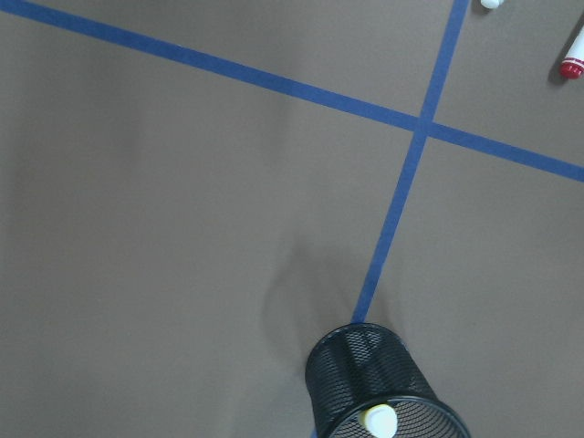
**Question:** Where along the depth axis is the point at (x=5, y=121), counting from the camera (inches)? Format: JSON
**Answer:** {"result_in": 10.9}

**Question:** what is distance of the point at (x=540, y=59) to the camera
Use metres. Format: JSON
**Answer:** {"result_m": 0.283}

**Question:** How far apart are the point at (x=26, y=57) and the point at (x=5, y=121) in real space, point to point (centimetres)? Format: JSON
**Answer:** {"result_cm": 4.3}

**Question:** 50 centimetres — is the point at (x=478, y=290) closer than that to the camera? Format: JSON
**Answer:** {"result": true}

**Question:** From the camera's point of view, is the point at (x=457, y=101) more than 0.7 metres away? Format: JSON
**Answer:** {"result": false}

